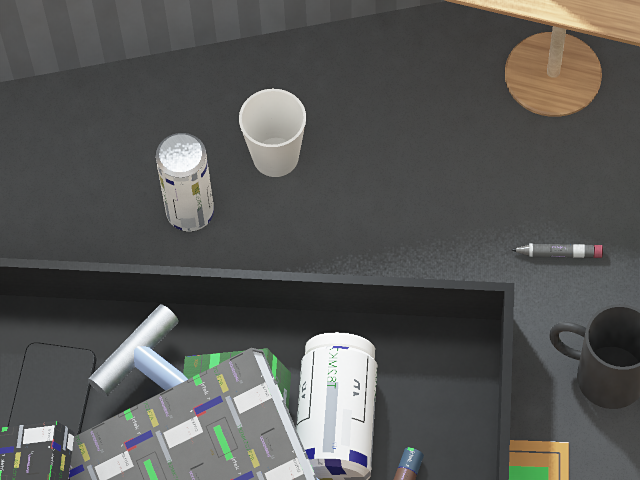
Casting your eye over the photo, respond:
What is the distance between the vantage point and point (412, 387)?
2326 mm

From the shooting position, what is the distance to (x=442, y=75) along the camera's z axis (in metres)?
2.501

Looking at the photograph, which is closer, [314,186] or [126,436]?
[126,436]

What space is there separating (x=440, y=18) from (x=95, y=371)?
595 millimetres

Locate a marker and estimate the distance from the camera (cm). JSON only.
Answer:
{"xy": [561, 250], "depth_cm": 238.4}

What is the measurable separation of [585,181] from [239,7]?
43.1 centimetres

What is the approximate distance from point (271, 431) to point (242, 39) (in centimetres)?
56.5

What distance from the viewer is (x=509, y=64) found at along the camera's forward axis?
8.189ft

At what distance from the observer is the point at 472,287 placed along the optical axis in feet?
7.535

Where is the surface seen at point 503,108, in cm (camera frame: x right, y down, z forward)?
(20.6, -14.8, 248.0)

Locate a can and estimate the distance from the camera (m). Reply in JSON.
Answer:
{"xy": [185, 181], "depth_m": 2.311}

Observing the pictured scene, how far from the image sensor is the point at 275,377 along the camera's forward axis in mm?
2260

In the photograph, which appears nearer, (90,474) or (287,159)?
(90,474)

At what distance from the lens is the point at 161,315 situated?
2299 millimetres

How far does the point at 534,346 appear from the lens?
2349mm

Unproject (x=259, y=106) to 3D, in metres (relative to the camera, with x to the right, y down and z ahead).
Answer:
(-0.066, -0.146, 2.411)

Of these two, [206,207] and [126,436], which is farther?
[206,207]

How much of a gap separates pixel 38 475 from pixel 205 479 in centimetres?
16.5

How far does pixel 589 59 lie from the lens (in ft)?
8.191
